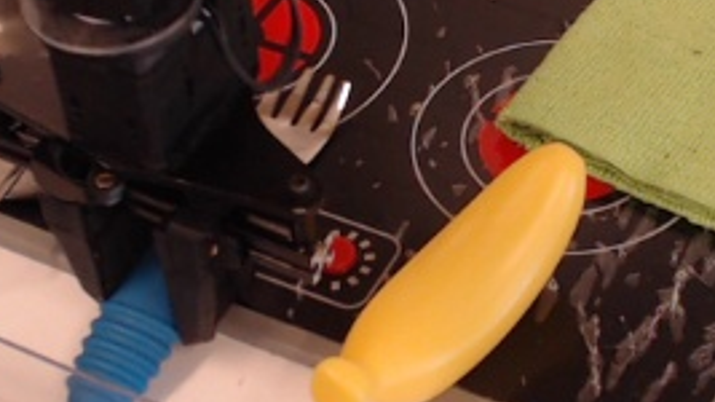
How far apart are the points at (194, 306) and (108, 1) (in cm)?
9.5
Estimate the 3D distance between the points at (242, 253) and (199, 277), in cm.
1.2
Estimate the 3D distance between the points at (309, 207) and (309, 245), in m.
0.02
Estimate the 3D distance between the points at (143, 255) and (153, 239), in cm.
0.6
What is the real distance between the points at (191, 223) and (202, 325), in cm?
3.6
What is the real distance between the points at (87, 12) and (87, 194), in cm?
6.8
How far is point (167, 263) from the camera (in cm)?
41.2
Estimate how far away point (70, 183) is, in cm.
41.5
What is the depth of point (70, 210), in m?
0.42
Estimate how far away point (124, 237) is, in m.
0.44
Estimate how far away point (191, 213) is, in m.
0.41
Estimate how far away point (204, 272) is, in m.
0.41
